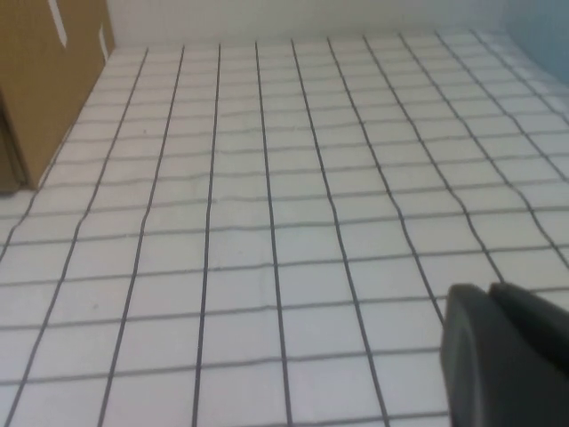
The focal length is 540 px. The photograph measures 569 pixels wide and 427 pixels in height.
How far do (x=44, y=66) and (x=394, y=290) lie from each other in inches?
14.40

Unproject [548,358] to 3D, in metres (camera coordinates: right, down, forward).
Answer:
(0.038, 0.019, 0.076)

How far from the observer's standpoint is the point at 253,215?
41.6 cm

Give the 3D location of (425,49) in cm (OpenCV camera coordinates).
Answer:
(19.2, -22.2, 70.3)

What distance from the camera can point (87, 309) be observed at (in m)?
0.34

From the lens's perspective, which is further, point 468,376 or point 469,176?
point 469,176

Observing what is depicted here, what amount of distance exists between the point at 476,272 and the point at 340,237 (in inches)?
3.70

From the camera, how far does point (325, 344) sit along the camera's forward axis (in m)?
0.31

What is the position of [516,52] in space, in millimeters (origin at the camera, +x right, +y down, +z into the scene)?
(299, -209, 680)

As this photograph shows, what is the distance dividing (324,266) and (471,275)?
0.10 m

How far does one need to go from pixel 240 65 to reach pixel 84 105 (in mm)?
200

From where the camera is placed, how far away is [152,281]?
0.36m

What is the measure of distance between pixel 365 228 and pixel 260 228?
78mm

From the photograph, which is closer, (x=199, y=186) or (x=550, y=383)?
(x=550, y=383)

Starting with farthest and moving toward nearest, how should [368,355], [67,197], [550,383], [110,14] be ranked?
[110,14], [67,197], [368,355], [550,383]

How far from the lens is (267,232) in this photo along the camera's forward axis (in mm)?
398

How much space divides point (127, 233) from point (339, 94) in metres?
0.30

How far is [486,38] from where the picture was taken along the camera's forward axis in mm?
727

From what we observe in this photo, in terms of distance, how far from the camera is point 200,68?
2.206ft

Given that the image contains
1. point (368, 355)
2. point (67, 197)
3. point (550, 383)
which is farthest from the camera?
point (67, 197)

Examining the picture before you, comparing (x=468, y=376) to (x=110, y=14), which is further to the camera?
(x=110, y=14)

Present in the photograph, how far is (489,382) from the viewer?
0.212 ft

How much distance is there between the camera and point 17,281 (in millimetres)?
364
